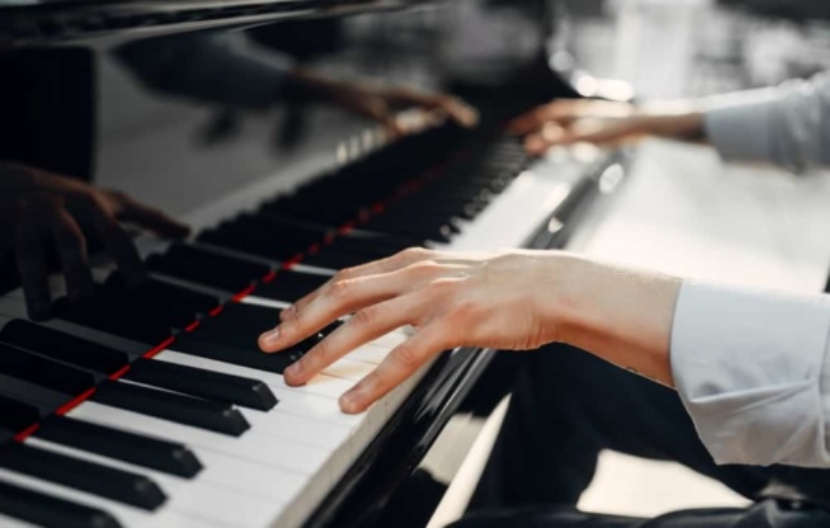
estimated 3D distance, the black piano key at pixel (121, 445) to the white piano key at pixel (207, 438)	4.4 cm
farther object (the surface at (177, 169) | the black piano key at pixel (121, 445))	The surface at (177, 169)
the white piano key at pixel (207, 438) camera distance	68.8 cm
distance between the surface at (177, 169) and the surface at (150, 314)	10.2 cm
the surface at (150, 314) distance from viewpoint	76.9 cm
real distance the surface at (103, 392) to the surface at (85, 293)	6.4 cm
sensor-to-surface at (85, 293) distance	75.1 cm
